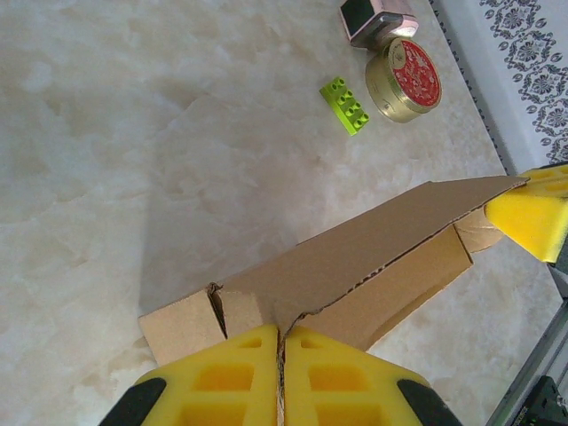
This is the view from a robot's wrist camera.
Q: If this photo were cut into a left photo and a right photo, which one, right or left, would the small pink case at [377, 18] mostly fit into?
A: right
Q: Should the camera swing right or left to carry the small pink case at [377, 18] away from the centre of the view?
A: left
